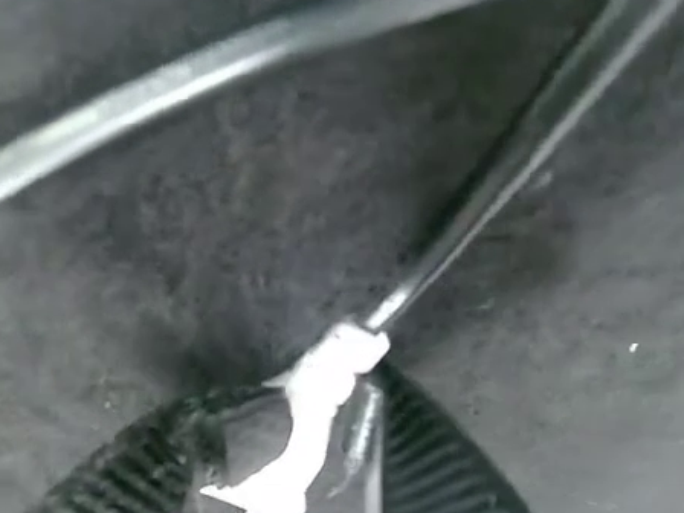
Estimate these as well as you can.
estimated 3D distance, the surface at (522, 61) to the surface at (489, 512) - 6.0 centimeters.
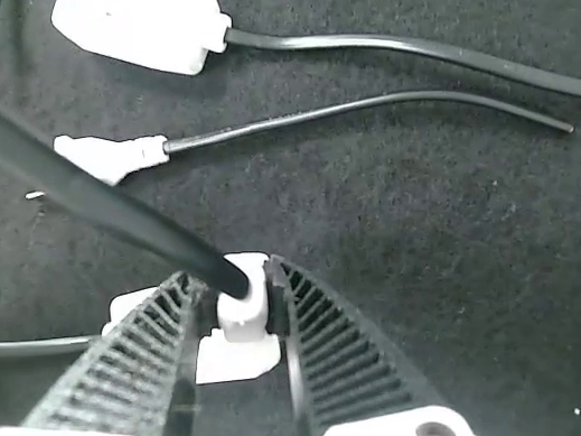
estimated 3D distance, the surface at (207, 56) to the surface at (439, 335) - 11.8 centimeters.
